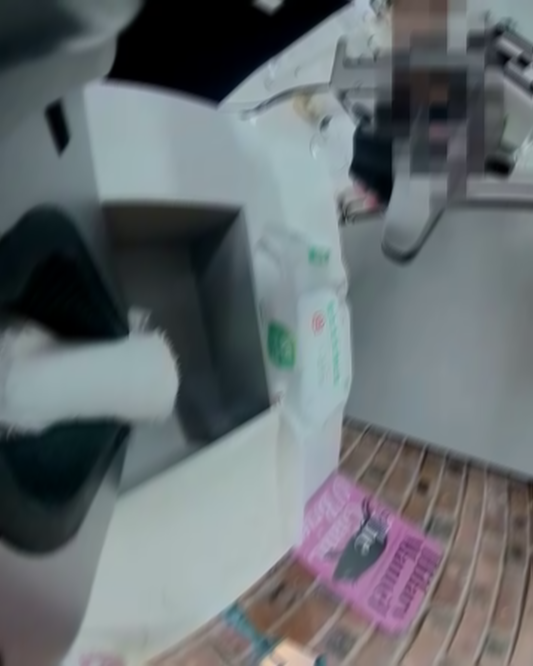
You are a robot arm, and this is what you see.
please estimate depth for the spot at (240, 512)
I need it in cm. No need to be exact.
about 10 cm
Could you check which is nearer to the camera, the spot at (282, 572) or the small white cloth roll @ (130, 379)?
the small white cloth roll @ (130, 379)
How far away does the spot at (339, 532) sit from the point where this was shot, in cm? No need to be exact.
about 26 cm
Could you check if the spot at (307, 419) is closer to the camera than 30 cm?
yes
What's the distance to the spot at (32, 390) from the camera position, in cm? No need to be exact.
about 6 cm
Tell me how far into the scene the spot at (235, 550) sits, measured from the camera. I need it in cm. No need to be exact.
about 9 cm
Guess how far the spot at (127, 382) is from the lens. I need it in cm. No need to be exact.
about 8 cm
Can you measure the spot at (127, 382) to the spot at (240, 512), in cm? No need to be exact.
about 9 cm
